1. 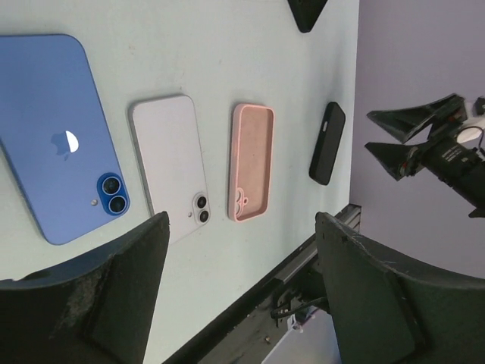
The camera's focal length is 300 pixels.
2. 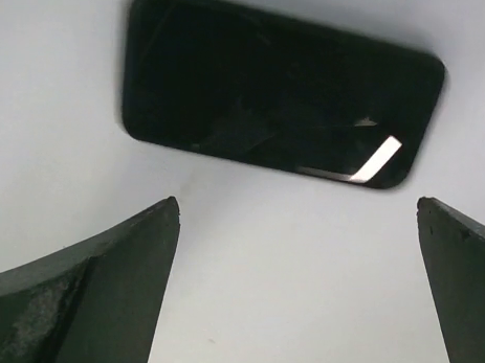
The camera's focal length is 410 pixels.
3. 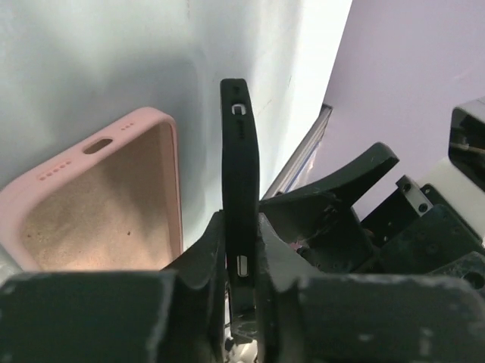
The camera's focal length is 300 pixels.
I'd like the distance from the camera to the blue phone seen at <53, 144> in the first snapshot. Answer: I'd say 0.210 m.
